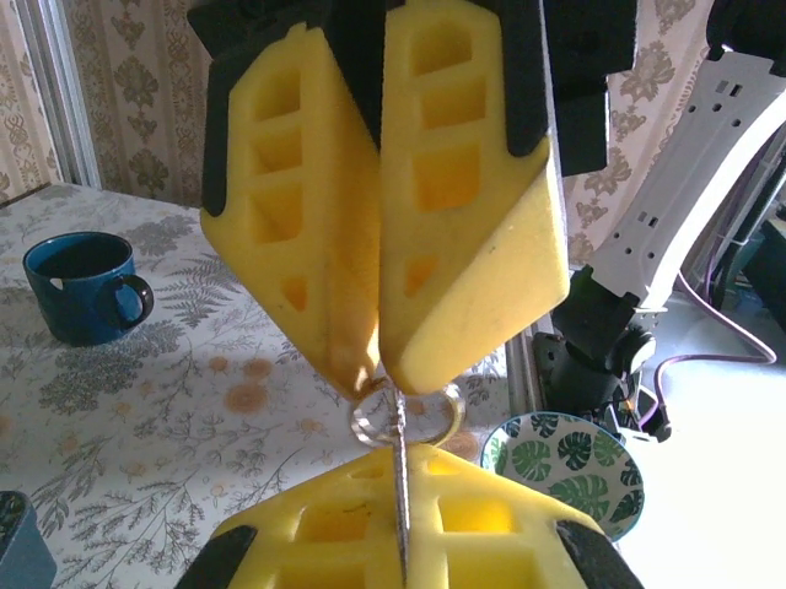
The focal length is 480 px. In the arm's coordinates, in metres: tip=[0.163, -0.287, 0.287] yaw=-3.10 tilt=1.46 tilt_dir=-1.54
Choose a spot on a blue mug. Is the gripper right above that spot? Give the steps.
Blue mug: pixel (91, 295)
Where the gripper would land: (406, 470)
Gap right in the image: about -0.265 m
Gap up in the image: about 0.306 m
Image right, in the arm's axes = (cos(yaw), sin(yaw)) = (cos(-3.10), sin(-3.10)) = (-0.999, -0.042)
Image up, in the arm's axes = (-sin(yaw), cos(yaw)) = (0.042, -0.999)
Move = gap right * image right + gap up * image up = -0.265 * (-0.999, -0.042) + 0.306 * (0.042, -0.999) = (0.278, -0.295) m
Target = tip + move = (0.163, -0.287) + (0.278, -0.295) = (0.441, -0.582) m
Length of the move = sqrt(0.278^2 + (-0.295)^2) = 0.405 m
Lined up (within 0.02 m)? 0.405 >= 0.02, so no
